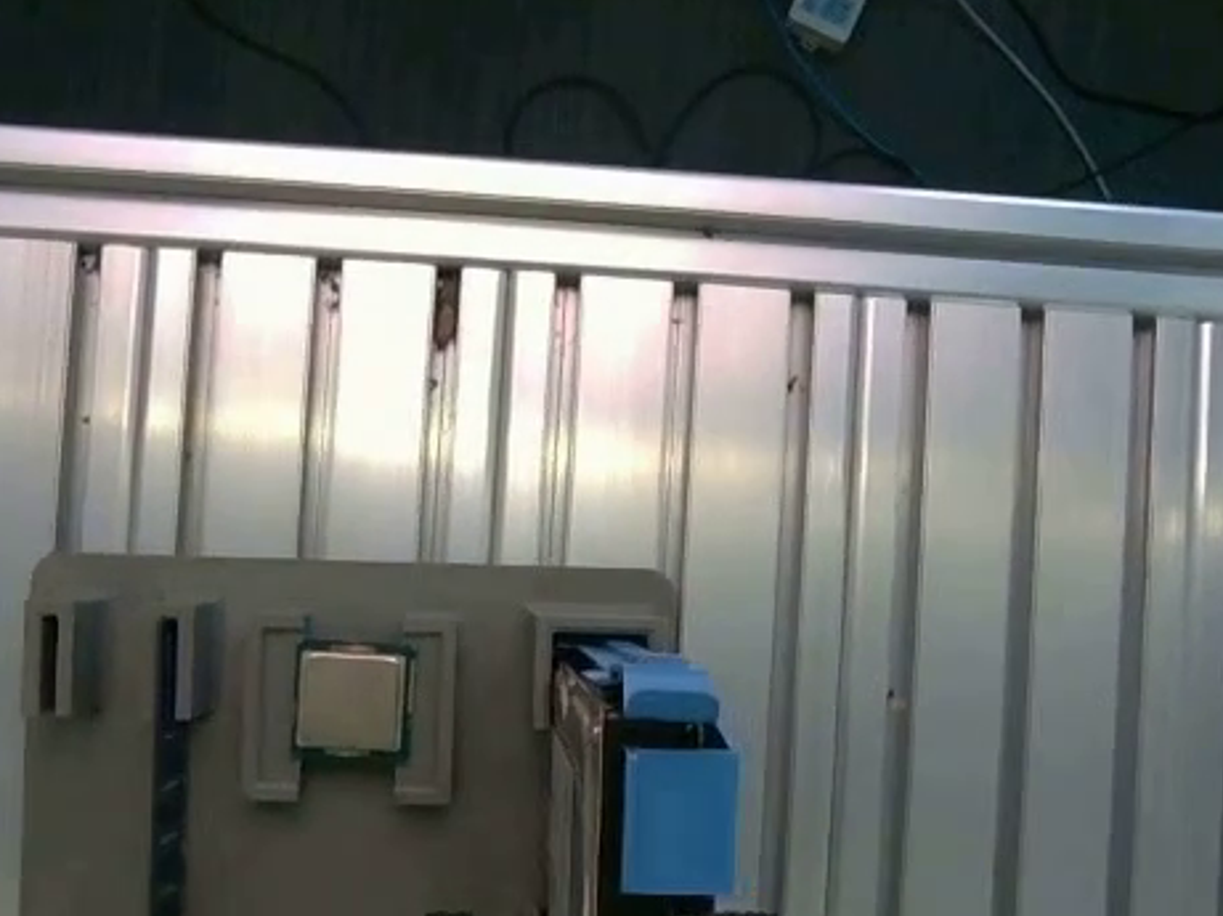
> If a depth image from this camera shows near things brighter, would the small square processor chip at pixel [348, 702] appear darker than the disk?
Yes
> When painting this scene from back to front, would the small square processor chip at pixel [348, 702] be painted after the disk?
No
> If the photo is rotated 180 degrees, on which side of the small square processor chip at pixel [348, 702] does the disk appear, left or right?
Left
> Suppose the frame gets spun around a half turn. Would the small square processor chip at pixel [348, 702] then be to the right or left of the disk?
Right
